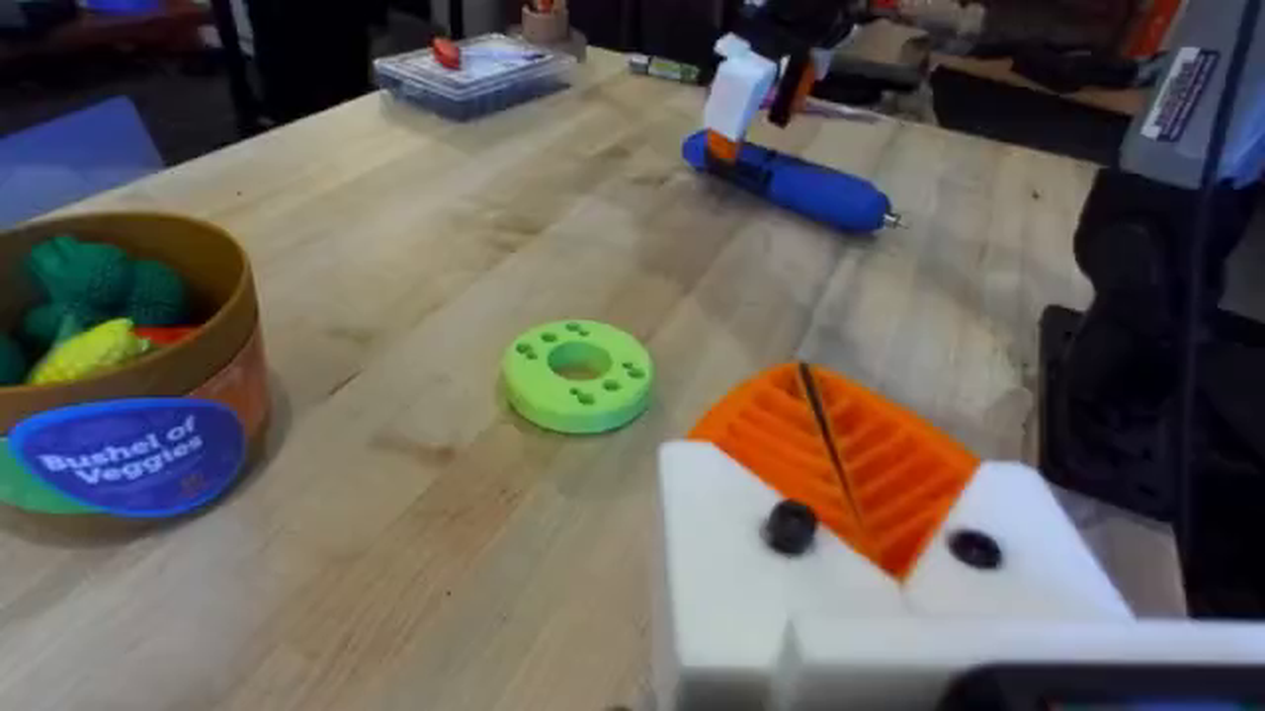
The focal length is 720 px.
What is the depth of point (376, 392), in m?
0.42
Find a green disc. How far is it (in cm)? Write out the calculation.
Location: (578, 368)
Edges: (503, 377), (653, 377)
Size in pixels = 653 - 503 = 150 px
True size: about 8.6 cm
Distance from the camera = focal length * true size / size in pixels = 720 * 8.6 / 150 = 41.3 cm
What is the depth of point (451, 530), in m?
0.34
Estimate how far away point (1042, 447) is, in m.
0.42
